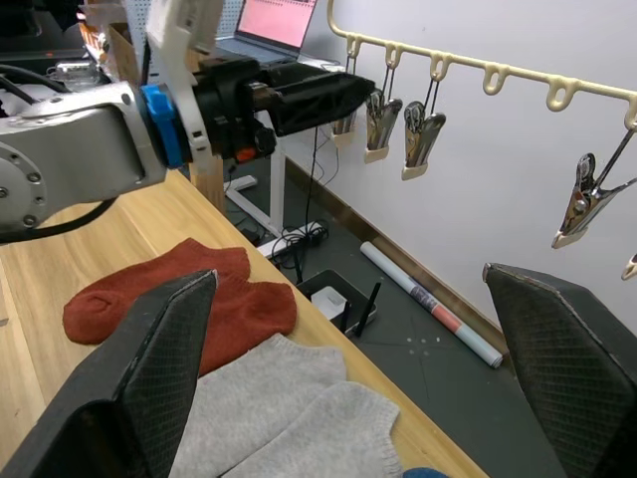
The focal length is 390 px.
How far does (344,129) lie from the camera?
0.908ft

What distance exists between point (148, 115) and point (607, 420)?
0.225 m

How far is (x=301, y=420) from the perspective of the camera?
0.974ft

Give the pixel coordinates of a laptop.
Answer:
[269,21]

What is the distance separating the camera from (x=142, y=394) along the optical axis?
0.210 ft

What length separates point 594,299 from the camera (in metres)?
0.075

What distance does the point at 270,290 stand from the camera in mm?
395

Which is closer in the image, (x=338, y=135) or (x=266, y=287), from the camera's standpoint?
(x=338, y=135)

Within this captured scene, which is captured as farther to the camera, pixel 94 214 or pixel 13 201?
pixel 94 214

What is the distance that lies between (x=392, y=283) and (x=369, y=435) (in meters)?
1.038

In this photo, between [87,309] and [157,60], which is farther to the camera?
[87,309]

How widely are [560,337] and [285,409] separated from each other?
27.2cm

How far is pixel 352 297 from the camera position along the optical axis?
120.4cm

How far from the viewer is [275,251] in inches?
53.53

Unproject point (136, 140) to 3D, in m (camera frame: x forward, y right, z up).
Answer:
(0.206, -0.098, 0.052)

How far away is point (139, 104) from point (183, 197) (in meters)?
0.342

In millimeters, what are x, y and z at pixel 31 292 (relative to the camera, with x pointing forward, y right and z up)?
(379, -286, -54)

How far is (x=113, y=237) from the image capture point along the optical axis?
45.5 cm
